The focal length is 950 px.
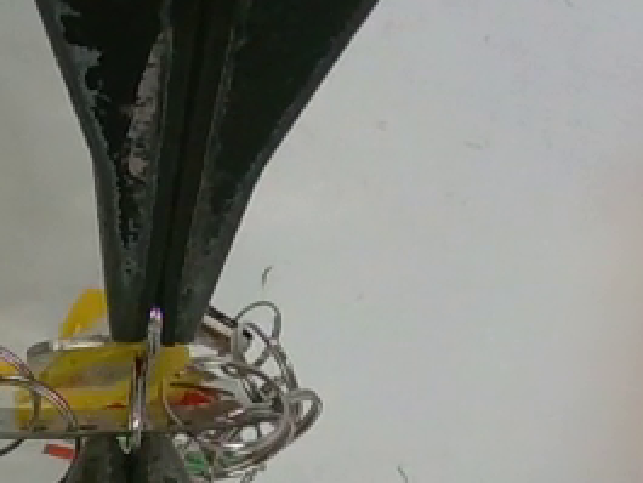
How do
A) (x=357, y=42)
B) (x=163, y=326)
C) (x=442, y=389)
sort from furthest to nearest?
(x=442, y=389) > (x=357, y=42) > (x=163, y=326)

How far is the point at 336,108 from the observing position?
1.066ft

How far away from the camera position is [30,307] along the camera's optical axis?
0.847 feet

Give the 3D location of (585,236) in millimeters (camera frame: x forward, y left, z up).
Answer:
(401, -102, 1)

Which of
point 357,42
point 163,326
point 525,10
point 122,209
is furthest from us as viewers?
point 525,10

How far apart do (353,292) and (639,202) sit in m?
0.15

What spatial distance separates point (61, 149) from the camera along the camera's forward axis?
0.27 meters

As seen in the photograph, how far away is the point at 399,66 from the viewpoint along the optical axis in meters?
0.34

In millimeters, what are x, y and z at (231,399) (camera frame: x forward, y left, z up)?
(153, 15, -26)

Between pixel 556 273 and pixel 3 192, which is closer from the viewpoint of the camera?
pixel 3 192

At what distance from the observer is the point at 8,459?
254 mm

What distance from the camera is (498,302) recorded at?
372 millimetres

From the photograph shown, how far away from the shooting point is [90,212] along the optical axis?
27.0 centimetres

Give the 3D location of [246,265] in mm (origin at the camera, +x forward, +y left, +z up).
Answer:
(303, 24, -8)

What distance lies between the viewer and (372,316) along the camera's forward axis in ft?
1.10

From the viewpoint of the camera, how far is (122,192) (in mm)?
108

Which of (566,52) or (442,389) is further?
(566,52)

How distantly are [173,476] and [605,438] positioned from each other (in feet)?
1.07

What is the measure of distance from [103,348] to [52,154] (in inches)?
5.37

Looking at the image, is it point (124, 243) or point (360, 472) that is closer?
point (124, 243)

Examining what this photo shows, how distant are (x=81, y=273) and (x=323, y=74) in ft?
0.60

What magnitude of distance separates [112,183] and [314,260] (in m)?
0.21

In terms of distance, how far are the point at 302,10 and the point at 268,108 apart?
13mm
